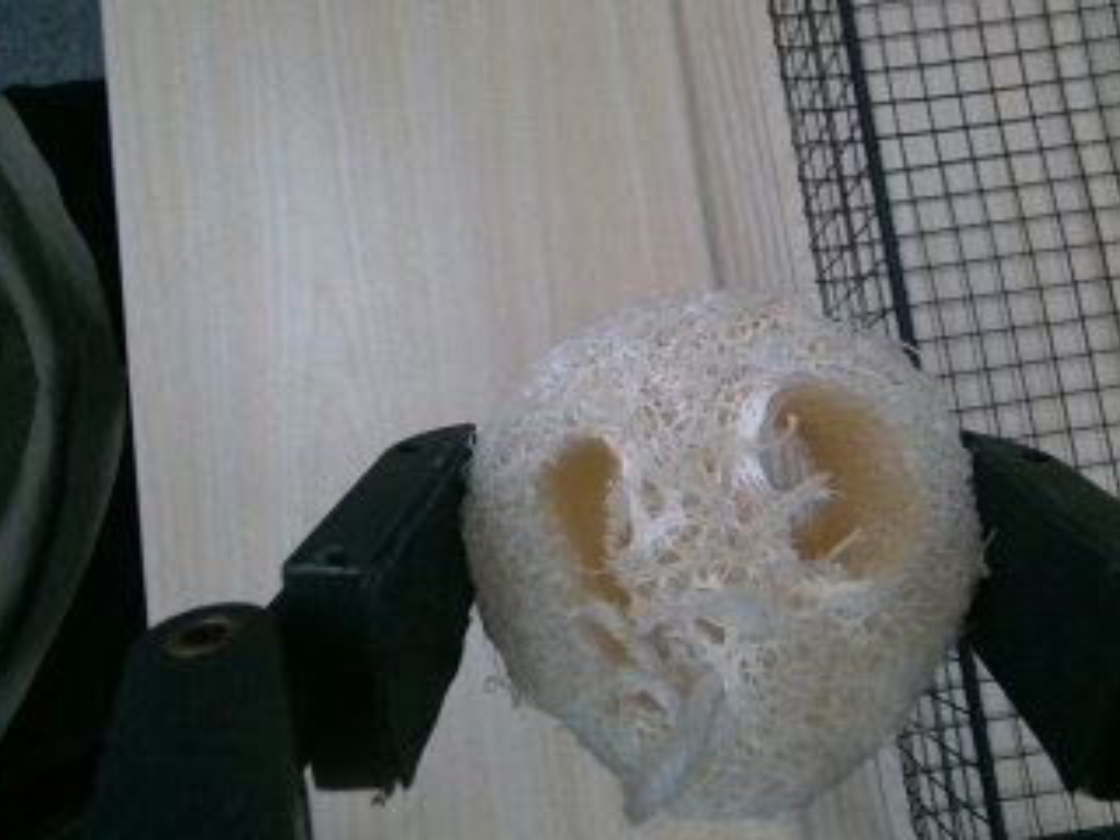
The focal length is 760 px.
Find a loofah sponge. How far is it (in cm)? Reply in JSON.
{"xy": [722, 516], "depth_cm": 7.9}
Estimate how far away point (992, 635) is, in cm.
8.5
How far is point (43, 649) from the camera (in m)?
0.32
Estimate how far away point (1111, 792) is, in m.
0.07
